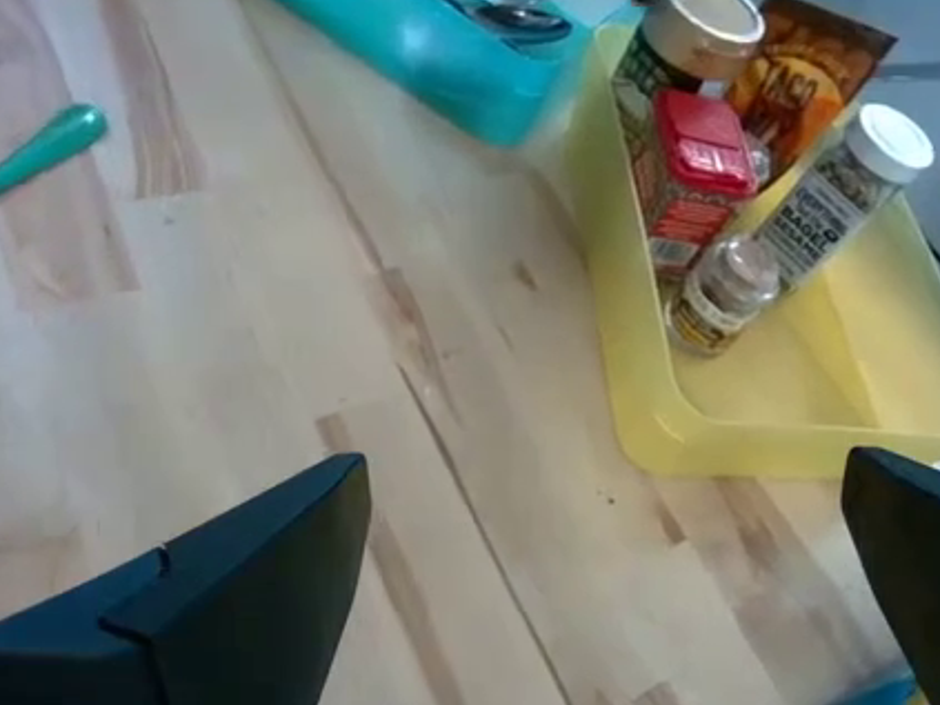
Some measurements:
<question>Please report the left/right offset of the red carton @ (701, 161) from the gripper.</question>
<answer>right by 5.5cm</answer>
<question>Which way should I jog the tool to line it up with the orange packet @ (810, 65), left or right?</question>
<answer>right</answer>
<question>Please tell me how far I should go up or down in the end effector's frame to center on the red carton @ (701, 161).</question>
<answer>up by 2.6cm</answer>
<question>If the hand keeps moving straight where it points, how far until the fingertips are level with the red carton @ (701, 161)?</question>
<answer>25.9cm</answer>
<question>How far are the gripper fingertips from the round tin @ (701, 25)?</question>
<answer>30.6cm</answer>
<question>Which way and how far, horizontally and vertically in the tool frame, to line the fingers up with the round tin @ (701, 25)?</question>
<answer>right by 5.6cm and up by 8.7cm</answer>
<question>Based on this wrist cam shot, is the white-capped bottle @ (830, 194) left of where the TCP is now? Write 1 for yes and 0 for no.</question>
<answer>0</answer>
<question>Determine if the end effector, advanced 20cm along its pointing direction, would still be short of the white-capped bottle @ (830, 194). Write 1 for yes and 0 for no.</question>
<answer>1</answer>
